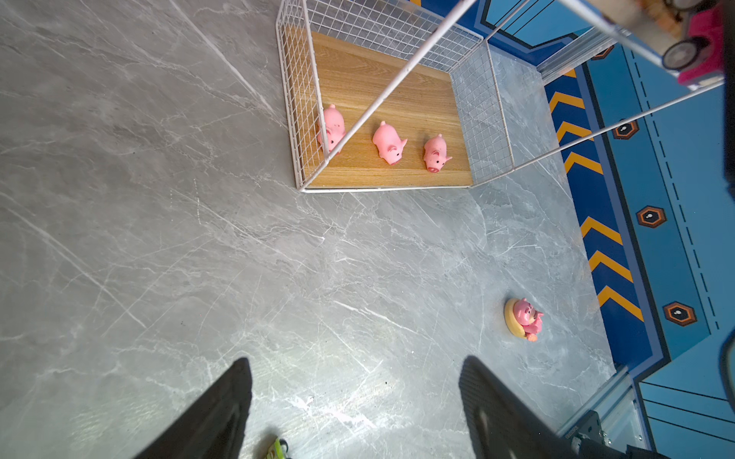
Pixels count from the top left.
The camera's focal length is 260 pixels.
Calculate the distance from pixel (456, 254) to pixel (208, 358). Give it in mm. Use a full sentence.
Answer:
Pixel (208, 358) lies at a distance from pixel (456, 254) of about 336 millimetres.
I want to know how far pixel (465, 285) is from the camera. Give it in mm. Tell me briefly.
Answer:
The z-distance from the camera to pixel (465, 285) is 395 millimetres.
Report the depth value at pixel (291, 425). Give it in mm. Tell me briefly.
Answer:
The image puts pixel (291, 425) at a depth of 245 millimetres.
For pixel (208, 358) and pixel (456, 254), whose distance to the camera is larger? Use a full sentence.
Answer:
Depth comparison of pixel (208, 358) and pixel (456, 254): the farther is pixel (456, 254).
